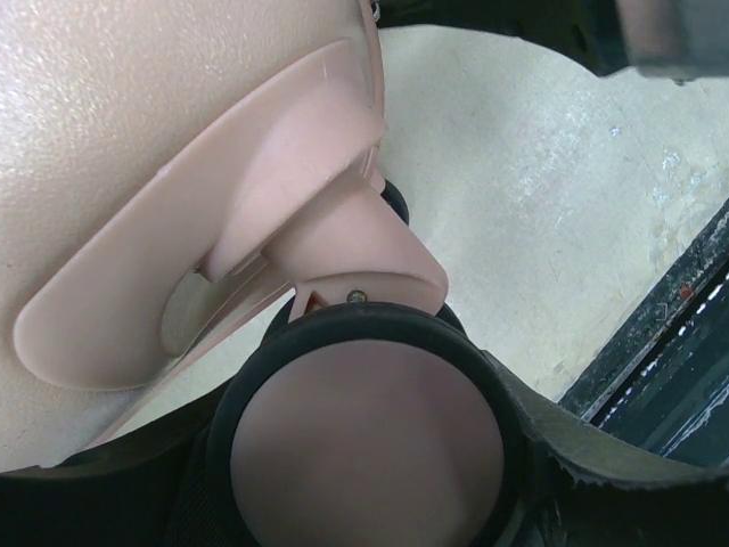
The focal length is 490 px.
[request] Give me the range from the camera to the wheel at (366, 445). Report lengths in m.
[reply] 0.090 m.
